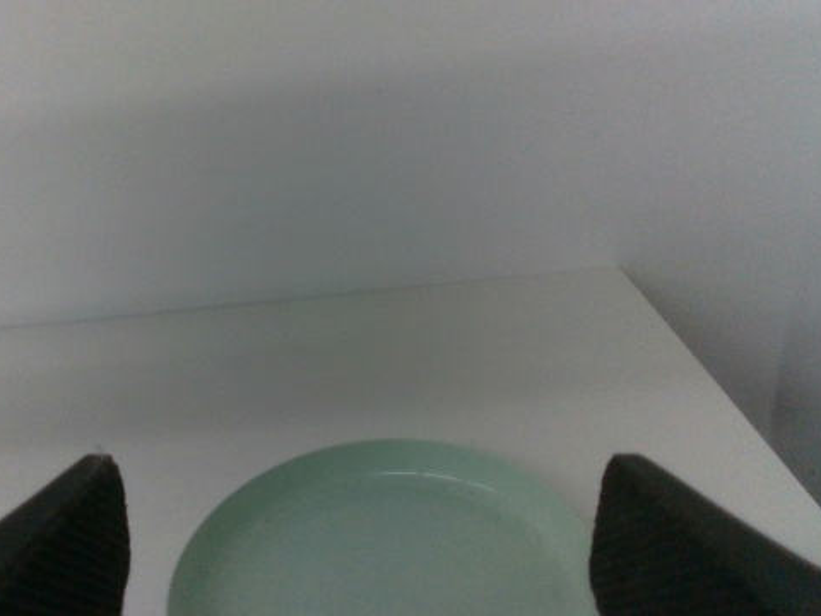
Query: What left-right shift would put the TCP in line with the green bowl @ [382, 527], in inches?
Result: 1.0 in to the right.
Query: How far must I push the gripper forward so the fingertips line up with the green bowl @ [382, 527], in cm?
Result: 22.2 cm.
